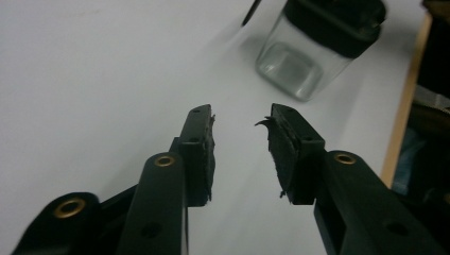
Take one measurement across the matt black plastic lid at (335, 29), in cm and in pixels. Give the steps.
Actual size ≈ 6.0 cm
Edges: (299, 29), (380, 29)
Size in the image = 380 - 299 = 81 px
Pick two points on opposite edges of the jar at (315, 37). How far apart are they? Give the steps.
Actual size ≈ 6.6 cm
Edges: (279, 17), (354, 58)
Size in the image = √((354 - 279)² + (58 - 17)²) = 85 px
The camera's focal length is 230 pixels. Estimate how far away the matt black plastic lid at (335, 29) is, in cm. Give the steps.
Depth = focal length × actual size / size in the image = 230 × 6.0 / 81 = 17.0 cm
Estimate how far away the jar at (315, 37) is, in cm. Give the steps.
Depth = focal length × actual size / size in the image = 230 × 6.6 / 85 = 17.9 cm
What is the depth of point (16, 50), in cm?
18.7
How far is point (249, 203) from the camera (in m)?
0.177
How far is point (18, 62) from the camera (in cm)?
18.2
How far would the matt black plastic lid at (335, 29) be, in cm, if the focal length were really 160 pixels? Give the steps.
Depth = focal length × actual size / size in the image = 160 × 6.0 / 81 = 11.9 cm
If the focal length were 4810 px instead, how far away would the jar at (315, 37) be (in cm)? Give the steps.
Depth = focal length × actual size / size in the image = 4810 × 6.6 / 85 = 373.5 cm
